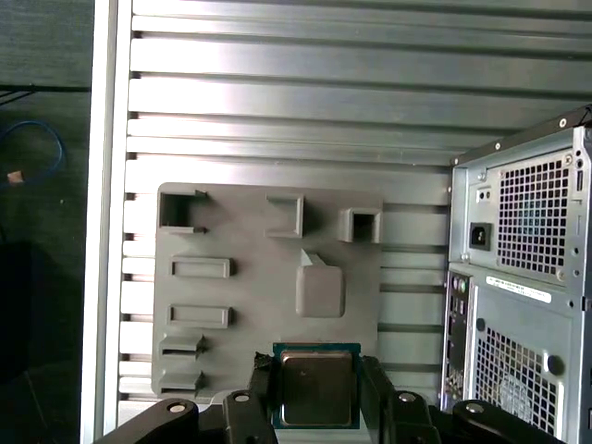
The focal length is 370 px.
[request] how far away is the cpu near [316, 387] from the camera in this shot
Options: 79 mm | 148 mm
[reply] 148 mm
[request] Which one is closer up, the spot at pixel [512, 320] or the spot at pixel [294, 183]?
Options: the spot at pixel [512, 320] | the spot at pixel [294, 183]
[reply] the spot at pixel [512, 320]
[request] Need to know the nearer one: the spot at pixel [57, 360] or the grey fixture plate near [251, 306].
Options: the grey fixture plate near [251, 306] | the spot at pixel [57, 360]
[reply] the grey fixture plate near [251, 306]
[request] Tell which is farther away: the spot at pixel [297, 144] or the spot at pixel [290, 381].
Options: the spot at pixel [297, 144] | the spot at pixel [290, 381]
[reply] the spot at pixel [297, 144]
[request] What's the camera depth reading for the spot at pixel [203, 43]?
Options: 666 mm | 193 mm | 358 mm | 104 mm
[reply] 358 mm
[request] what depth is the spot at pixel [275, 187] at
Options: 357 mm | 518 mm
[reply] 357 mm
